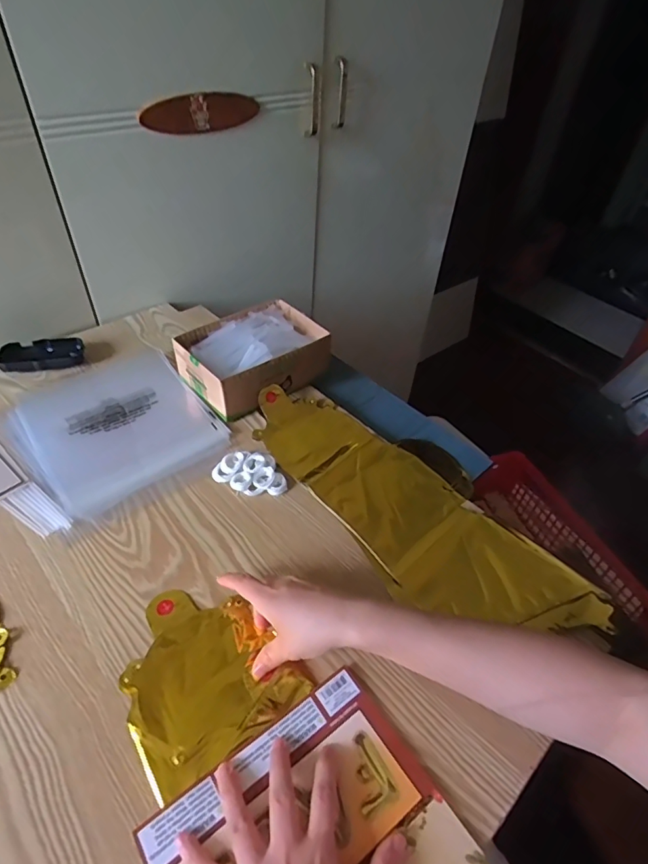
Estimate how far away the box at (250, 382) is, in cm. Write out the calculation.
Opposite edges: (188, 386), (318, 323)
True size ≈ 20.1 cm
Size in the image = √((318 − 188)² + (386 − 323)²) = 144 px
Focal length ≈ 480 px
Distance from the camera = focal length × true size / size in the image = 480 × 20.1 / 144 = 67.0 cm
